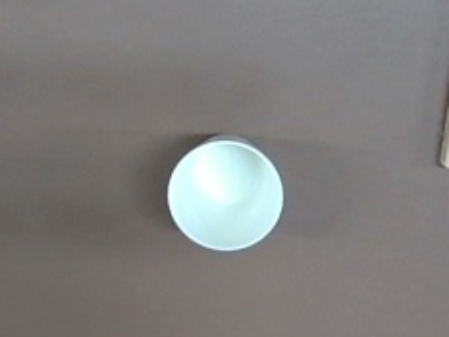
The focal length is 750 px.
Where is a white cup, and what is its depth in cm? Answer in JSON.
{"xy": [226, 191], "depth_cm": 54.8}
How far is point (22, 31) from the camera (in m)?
0.543
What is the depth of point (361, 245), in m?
0.594
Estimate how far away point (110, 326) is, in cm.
61.4
